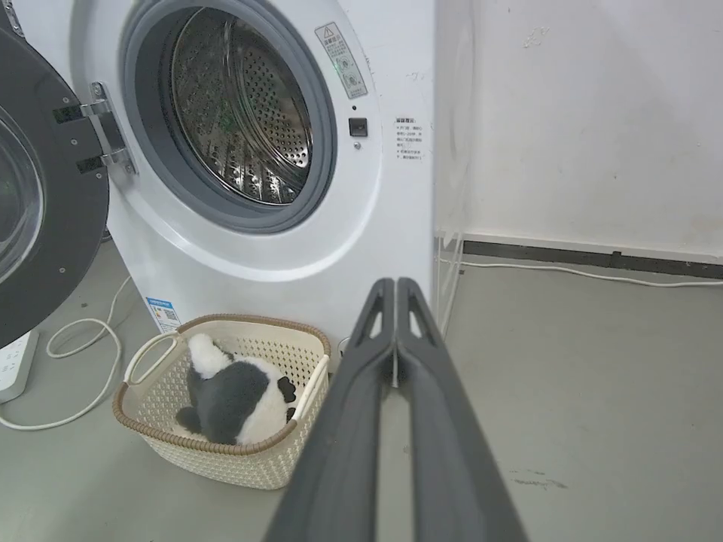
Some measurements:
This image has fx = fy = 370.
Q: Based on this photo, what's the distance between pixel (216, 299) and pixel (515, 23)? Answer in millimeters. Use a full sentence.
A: The real-world distance between pixel (216, 299) and pixel (515, 23) is approximately 817 mm.
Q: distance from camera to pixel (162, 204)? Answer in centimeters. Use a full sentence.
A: Along the camera's viewing axis, pixel (162, 204) is 64.3 cm out.
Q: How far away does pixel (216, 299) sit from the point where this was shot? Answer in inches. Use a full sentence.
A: The camera is separated from pixel (216, 299) by 27.7 in.
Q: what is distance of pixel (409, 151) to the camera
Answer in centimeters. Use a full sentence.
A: From where the picture was taken, pixel (409, 151) is about 42.1 cm away.
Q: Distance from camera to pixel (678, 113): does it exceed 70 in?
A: No.
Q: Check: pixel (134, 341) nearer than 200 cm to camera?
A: Yes.
